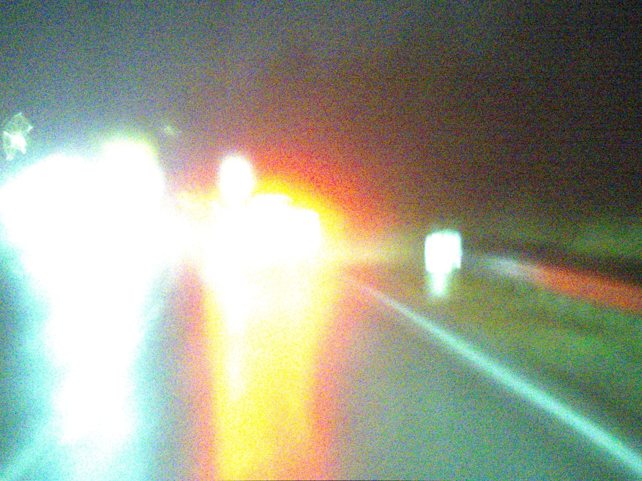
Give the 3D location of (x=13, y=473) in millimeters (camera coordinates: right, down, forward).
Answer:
(-1809, 1365, 8106)

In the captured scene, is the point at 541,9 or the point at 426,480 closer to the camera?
the point at 426,480

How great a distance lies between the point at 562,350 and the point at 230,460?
24.1 feet

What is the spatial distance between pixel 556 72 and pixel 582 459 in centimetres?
2686

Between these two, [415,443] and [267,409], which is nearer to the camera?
[415,443]

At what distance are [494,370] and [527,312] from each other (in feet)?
21.0

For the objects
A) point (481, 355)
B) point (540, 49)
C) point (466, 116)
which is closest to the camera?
point (481, 355)

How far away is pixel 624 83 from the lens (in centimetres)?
3166

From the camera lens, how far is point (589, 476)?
7913 mm

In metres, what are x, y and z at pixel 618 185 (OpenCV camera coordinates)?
(7.06, -1.29, 32.63)

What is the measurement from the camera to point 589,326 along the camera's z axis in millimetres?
17322

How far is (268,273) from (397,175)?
91.2 ft

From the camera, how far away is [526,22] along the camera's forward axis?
33034 millimetres

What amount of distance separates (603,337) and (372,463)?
26.9ft

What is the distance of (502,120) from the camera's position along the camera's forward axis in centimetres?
4401

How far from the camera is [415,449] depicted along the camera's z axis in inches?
352

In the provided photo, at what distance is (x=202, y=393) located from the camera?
443 inches

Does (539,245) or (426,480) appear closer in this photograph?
(426,480)

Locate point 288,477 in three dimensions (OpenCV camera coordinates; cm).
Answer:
(-19, 137, 796)

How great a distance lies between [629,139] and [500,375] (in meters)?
19.5

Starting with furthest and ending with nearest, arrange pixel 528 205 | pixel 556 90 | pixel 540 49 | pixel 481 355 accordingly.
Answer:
pixel 528 205, pixel 556 90, pixel 540 49, pixel 481 355

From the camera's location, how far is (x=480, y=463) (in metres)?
8.17

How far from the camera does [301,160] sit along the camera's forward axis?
78.4 metres
